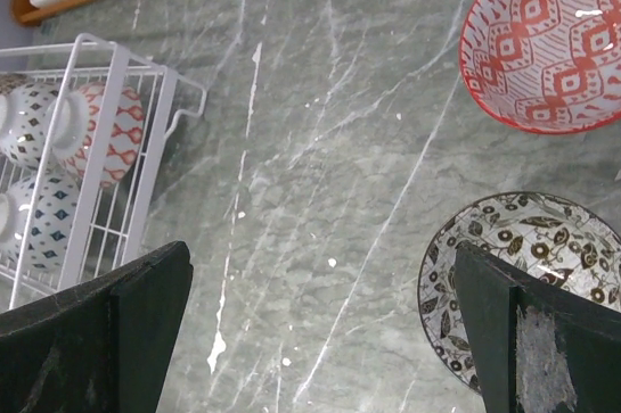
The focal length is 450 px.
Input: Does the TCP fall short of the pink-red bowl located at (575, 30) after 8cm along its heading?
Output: Yes
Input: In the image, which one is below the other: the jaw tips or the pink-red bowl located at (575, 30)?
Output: The jaw tips
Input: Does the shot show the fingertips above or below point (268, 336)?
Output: Above
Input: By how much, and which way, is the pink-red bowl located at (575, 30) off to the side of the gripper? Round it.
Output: Right 16cm
